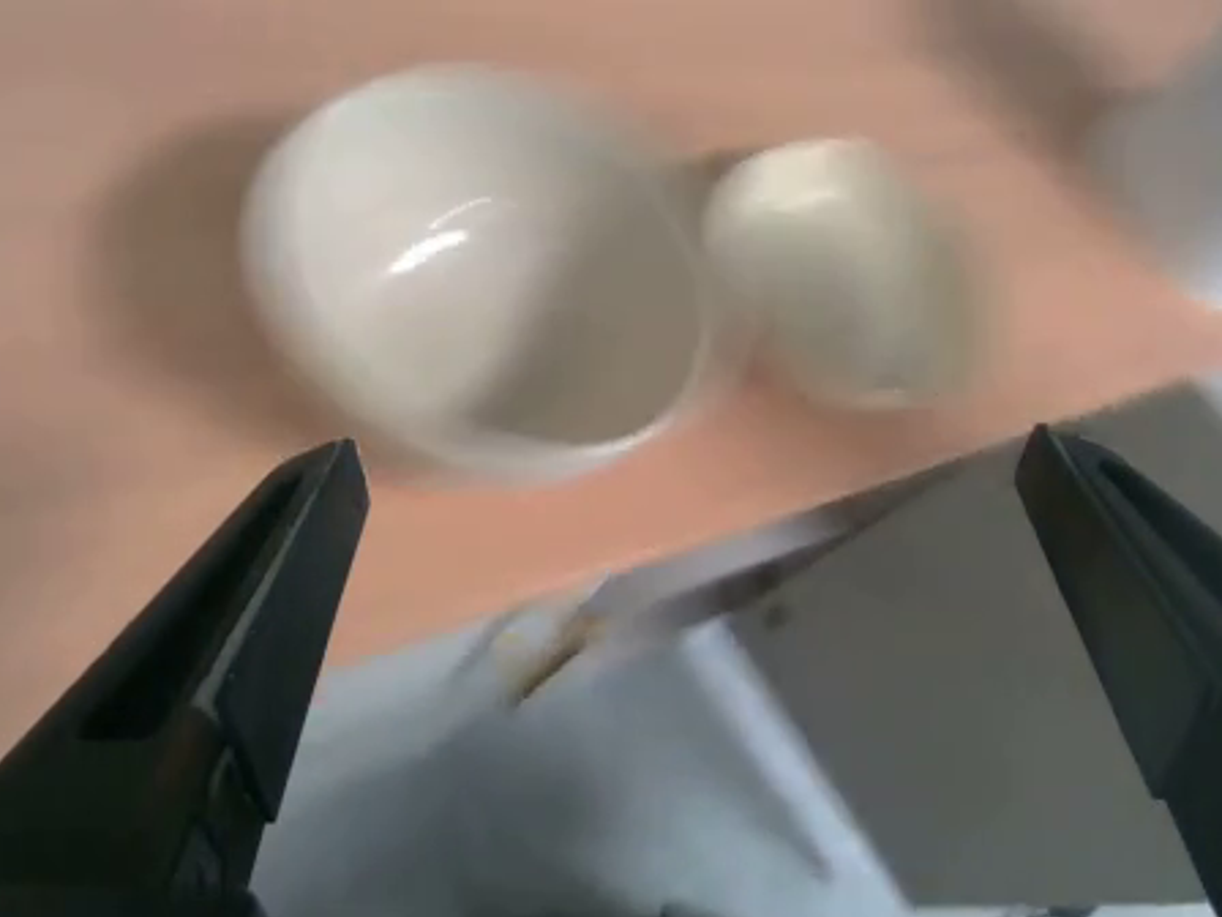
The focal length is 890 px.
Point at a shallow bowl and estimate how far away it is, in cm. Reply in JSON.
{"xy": [844, 233], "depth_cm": 43.2}
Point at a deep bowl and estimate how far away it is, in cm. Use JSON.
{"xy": [475, 266], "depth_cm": 33.0}
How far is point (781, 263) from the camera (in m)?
0.402
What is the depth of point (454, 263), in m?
0.326
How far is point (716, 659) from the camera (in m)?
1.177
